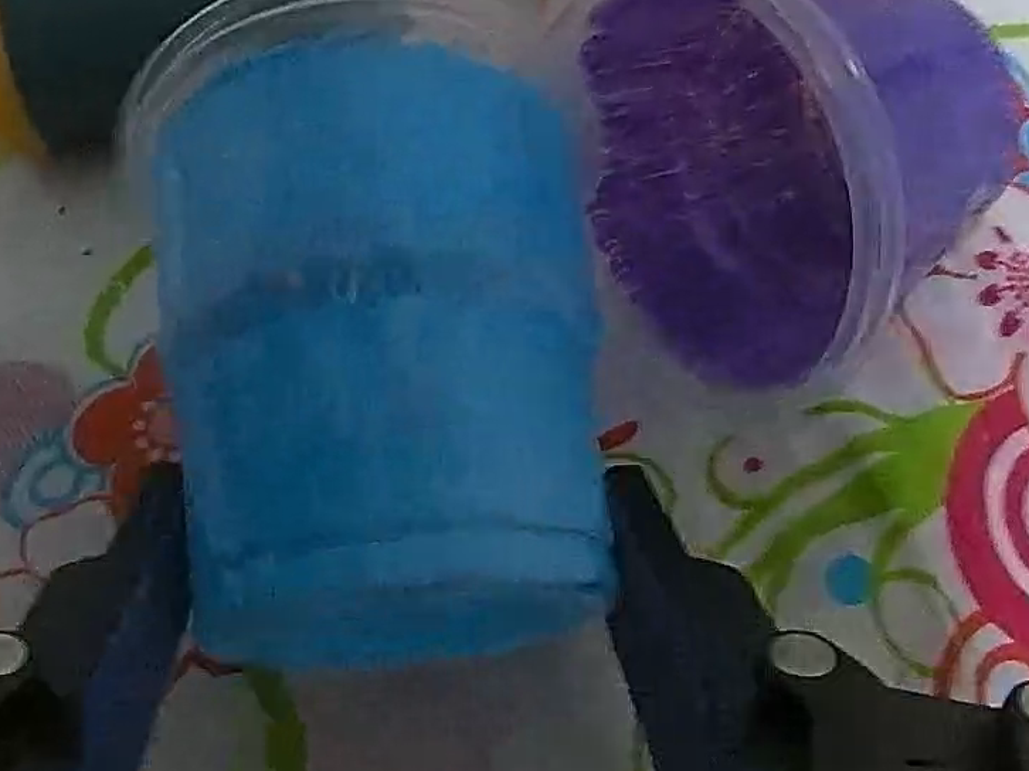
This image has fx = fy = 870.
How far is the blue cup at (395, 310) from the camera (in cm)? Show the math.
Real span ≈ 5.6 cm
Edge pixels: (161, 344), (593, 282)
Apparent span = sqrt((593 - 161)^2 + (344 - 282)^2) = 436 px
Depth = focal length * real span / apparent span = 870 * 5.6 / 436 = 11.2 cm
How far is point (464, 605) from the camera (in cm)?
9.3
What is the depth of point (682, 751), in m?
0.072
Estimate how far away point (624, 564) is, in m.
0.097
